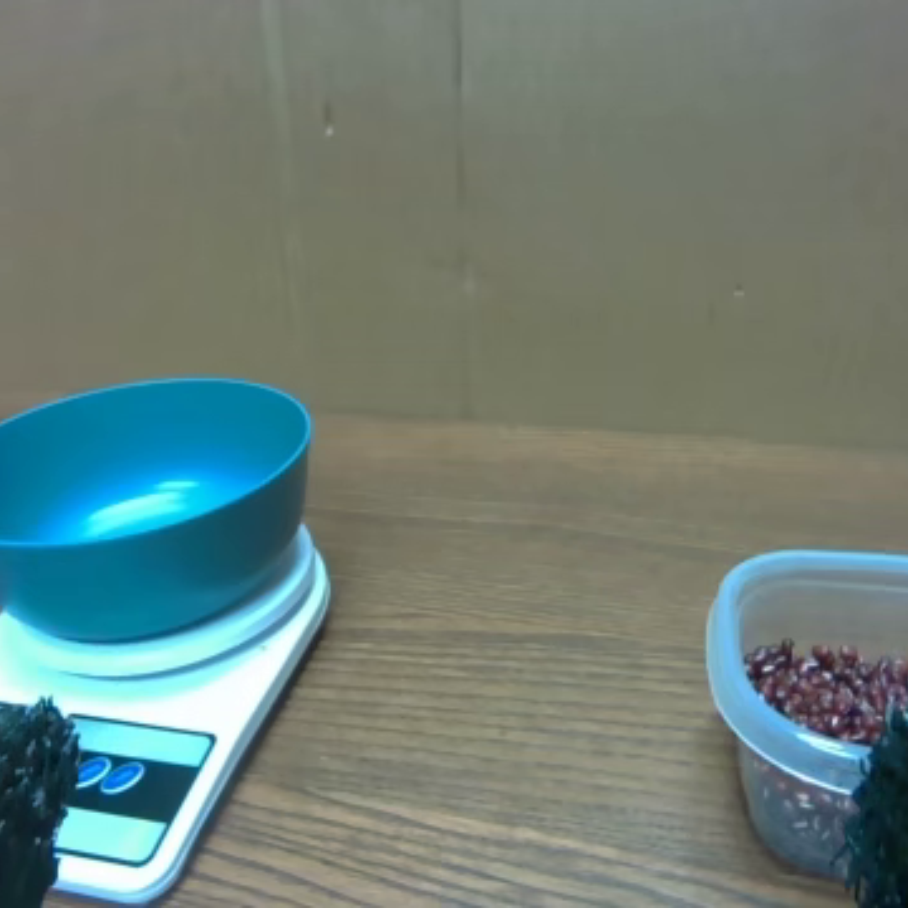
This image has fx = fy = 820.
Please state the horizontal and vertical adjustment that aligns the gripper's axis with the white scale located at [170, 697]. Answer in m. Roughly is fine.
Shift 0.13 meters left and 0.16 meters down.

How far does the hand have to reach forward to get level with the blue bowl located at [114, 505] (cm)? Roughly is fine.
Estimated 32 centimeters.

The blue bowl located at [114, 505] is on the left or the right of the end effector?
Left, as far as I can tell.

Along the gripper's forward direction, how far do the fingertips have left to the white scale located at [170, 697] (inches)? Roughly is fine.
8 inches along the approach axis.

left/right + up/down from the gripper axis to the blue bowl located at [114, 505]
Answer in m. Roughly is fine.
The gripper should go 0.20 meters left and 0.14 meters down.

